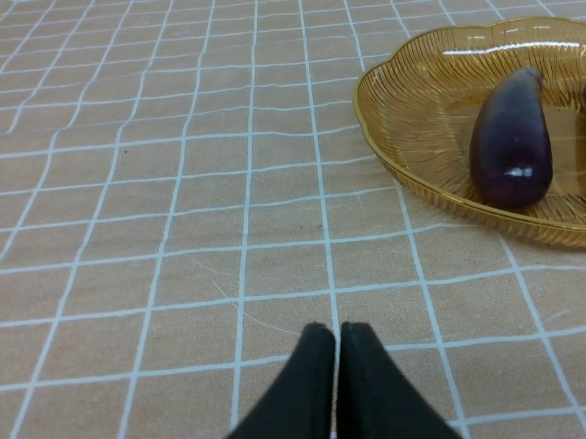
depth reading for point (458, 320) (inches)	10.4
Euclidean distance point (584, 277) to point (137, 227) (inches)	10.0
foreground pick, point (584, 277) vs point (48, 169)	point (584, 277)
